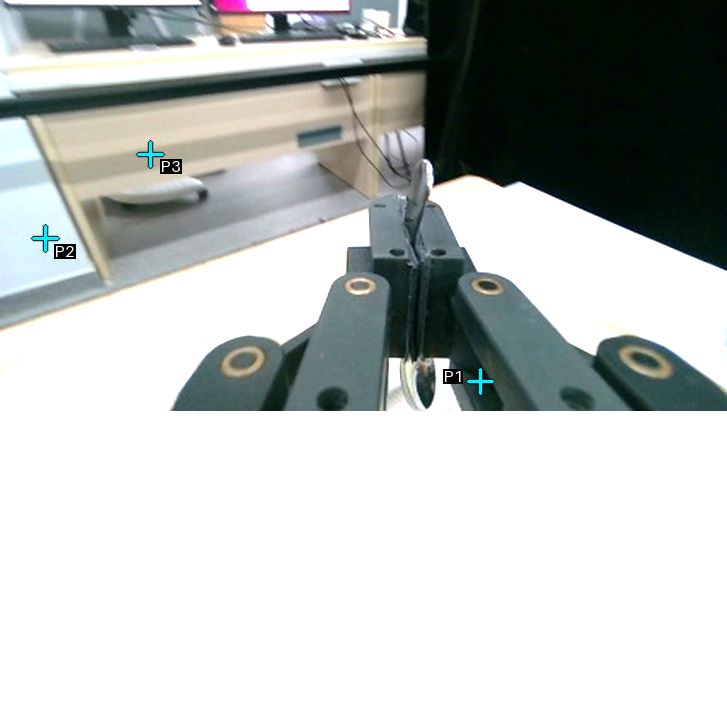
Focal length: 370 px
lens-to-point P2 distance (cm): 115.8
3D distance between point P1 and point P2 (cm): 149.6
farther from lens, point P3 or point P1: point P3
